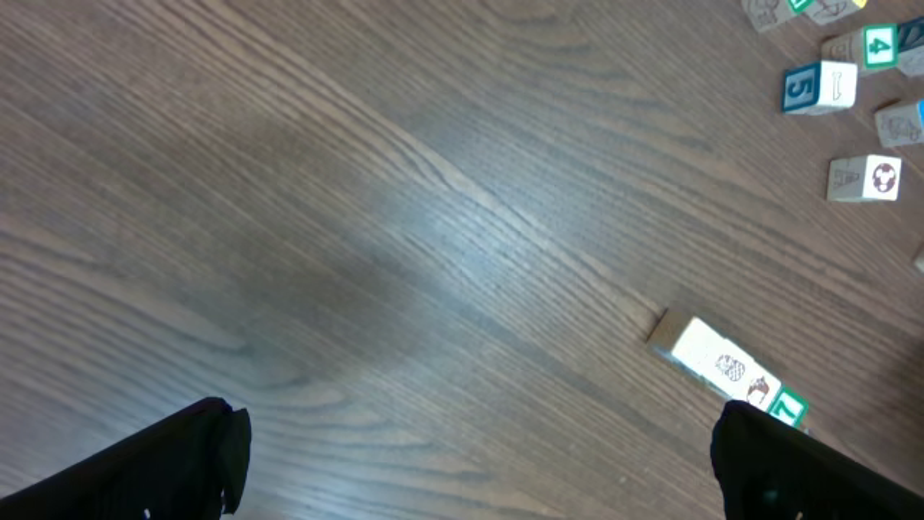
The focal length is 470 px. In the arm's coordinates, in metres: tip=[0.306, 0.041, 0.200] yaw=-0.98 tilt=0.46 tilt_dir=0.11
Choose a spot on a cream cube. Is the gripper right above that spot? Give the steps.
Cream cube: at (900, 117)
Where the gripper would land: (389, 296)
Offset right in the picture ≈ 0.379 m
Offset up in the picture ≈ 0.132 m
Picture right, in the arm's axes = (cos(yaw), sin(yaw)) = (cos(-0.98), sin(-0.98)) = (0.557, -0.830)
Picture up, in the arm's axes = (-sin(yaw), cos(yaw)) = (0.830, 0.557)
Move = offset right * picture right + offset up * picture up = 0.379 * (0.557, -0.830) + 0.132 * (0.830, 0.557) = (0.321, -0.241) m
Target = tip + move = (0.306, 0.041) + (0.321, -0.241) = (0.627, -0.200) m
Distance to move = sqrt(0.321^2 + (-0.241)^2) = 0.401 m
Lined up (within 0.02 m)? 0.401 >= 0.02, so no
